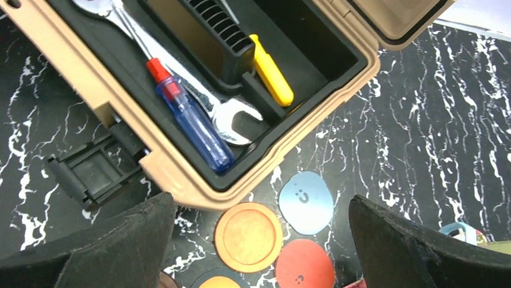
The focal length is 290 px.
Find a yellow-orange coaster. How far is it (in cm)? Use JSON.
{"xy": [248, 229], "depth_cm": 38.2}
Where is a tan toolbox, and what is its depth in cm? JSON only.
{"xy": [327, 32], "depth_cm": 29.7}
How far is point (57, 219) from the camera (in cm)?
33.3
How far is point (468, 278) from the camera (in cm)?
6.3
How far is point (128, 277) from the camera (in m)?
0.099
